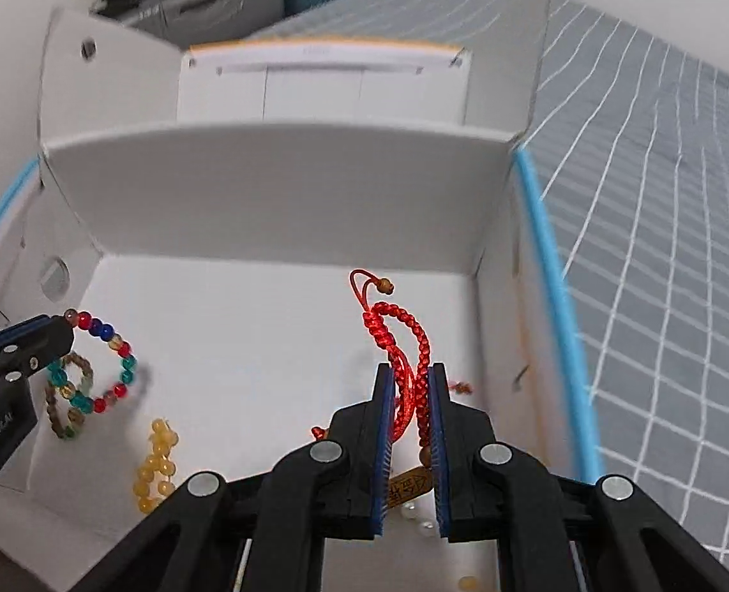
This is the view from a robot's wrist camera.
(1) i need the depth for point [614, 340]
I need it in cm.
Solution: 24.6 centimeters
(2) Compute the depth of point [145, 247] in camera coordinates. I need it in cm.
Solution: 29.0 centimeters
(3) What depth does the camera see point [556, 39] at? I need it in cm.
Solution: 63.7 centimeters
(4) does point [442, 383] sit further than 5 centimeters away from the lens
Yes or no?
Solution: yes
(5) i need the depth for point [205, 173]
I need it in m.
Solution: 0.226 meters
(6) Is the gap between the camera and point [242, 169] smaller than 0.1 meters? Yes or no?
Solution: no
